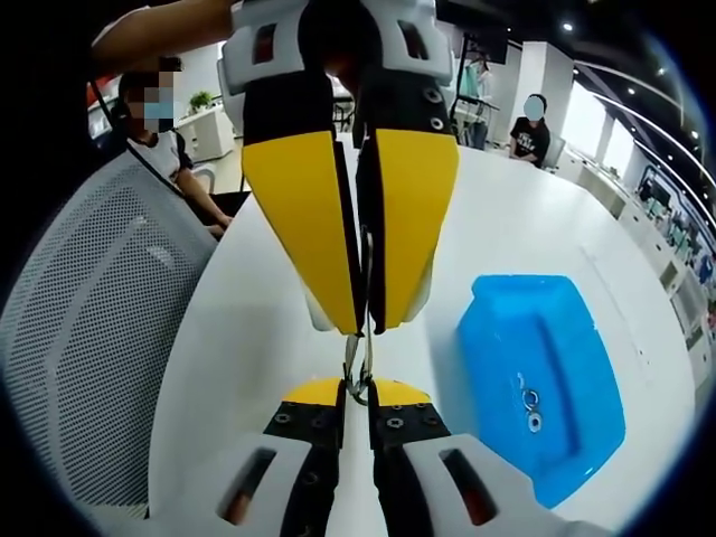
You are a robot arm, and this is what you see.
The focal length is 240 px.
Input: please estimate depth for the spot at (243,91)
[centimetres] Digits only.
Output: 4.4
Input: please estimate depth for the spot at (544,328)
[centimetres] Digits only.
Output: 17.6
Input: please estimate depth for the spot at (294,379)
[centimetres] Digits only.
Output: 14.8
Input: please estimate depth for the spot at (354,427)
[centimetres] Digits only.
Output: 12.7
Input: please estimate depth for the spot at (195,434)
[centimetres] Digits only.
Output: 10.5
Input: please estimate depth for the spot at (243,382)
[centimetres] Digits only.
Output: 14.1
